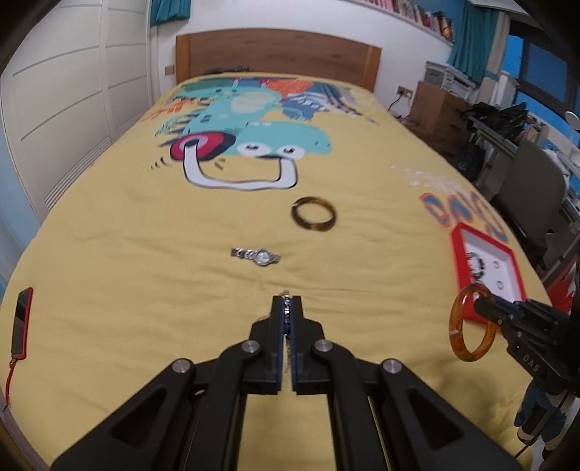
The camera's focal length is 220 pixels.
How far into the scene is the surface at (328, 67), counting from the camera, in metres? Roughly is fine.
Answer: About 1.28 metres
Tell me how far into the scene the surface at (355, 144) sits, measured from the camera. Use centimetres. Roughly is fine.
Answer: About 62 centimetres
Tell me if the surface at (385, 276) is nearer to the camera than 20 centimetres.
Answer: No
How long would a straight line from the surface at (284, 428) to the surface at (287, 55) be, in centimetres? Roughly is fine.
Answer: About 188 centimetres
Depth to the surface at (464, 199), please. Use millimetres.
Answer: About 491 millimetres
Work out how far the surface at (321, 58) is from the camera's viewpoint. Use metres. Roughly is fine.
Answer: About 1.22 metres
